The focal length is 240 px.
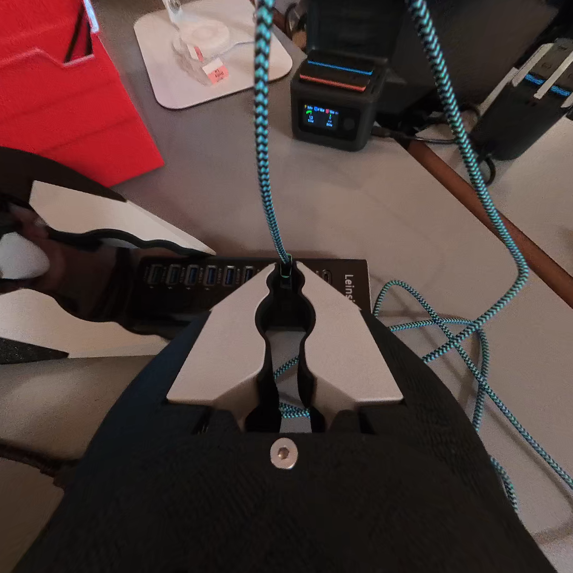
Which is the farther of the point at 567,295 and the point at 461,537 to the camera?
the point at 567,295

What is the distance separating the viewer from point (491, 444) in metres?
0.145

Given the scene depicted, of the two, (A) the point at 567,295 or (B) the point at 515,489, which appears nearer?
(B) the point at 515,489

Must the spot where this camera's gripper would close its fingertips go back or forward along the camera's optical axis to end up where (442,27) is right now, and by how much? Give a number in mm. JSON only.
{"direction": "forward", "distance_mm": 102}

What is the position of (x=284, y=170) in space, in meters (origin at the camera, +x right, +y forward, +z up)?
(-0.002, 0.233, 0.113)

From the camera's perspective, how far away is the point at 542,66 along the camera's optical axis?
0.183 m

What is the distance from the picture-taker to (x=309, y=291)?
4.20 inches

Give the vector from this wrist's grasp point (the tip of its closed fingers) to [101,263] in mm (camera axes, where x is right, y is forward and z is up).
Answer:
(-158, 52, 6)

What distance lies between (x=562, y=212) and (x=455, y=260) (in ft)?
0.342

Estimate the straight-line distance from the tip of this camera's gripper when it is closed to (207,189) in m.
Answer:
0.133

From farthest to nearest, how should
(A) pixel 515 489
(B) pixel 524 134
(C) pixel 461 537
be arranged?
(B) pixel 524 134 > (A) pixel 515 489 > (C) pixel 461 537

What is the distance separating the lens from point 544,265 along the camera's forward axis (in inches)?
7.25

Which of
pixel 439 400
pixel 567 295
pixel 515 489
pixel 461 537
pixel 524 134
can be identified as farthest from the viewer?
pixel 524 134

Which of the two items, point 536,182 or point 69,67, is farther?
point 536,182

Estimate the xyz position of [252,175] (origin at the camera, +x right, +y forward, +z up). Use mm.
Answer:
(-33, 234, 108)

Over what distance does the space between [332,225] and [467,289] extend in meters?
0.114

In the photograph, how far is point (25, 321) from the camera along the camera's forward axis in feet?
0.389

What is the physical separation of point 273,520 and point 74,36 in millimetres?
424

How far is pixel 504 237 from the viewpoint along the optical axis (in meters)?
0.144

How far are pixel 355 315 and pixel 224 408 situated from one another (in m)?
0.057

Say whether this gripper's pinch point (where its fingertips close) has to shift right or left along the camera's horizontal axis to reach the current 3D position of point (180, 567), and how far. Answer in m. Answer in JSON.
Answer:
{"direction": "left", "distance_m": 0.016}

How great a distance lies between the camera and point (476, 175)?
12.2 cm

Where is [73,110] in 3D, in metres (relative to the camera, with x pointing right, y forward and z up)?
(-0.150, 0.170, 0.124)

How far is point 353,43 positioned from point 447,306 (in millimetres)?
231

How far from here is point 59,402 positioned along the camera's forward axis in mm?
167

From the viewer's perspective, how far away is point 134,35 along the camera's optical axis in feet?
1.111

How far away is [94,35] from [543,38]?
1.252 ft
